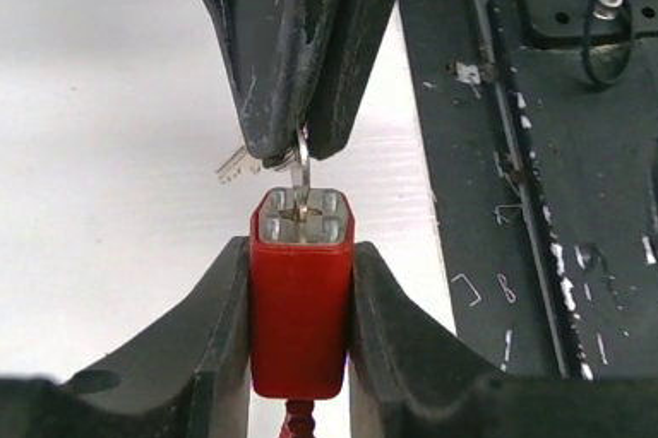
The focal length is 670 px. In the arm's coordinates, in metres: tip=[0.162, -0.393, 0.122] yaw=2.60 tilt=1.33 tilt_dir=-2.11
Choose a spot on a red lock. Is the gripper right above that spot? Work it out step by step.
Red lock: pixel (304, 295)
Going straight down, the gripper lands at: (300, 252)
Offset right in the image ≈ 0.001 m
Offset up in the image ≈ -0.017 m
Image right, in the arm's axes = (cos(yaw), sin(yaw)) = (cos(2.60), sin(2.60)) = (-0.857, 0.516)
Image up, in the arm's axes = (-sin(yaw), cos(yaw)) = (-0.516, -0.857)
Move = offset right × image right + offset up × image up = 0.001 × (-0.857, 0.516) + (-0.017) × (-0.516, -0.857) = (0.008, 0.015) m
Goal = tip + move = (0.162, -0.393) + (0.008, 0.015) = (0.170, -0.378) m
Distance to move = √(0.008² + 0.015²) = 0.017 m
Lined up (within 0.02 m)? 0.017 < 0.02, so yes
